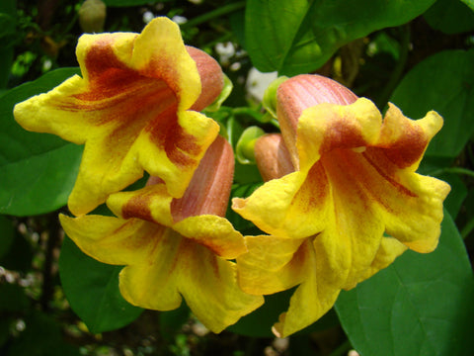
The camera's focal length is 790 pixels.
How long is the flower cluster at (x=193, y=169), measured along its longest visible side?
Approximately 3.3 in.
